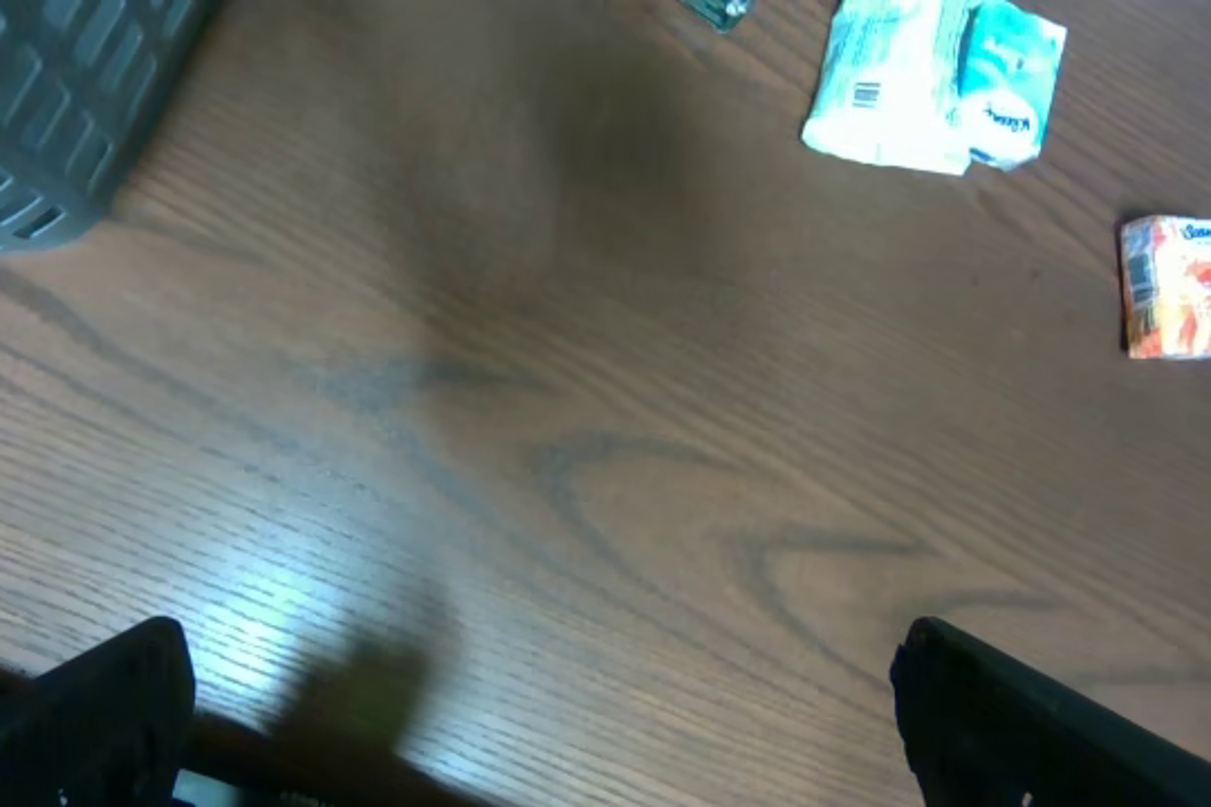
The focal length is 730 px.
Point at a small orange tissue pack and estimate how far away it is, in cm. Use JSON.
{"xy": [1176, 249], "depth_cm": 39.0}
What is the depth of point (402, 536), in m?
0.325
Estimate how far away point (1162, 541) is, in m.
0.411
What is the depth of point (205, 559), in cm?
30.7
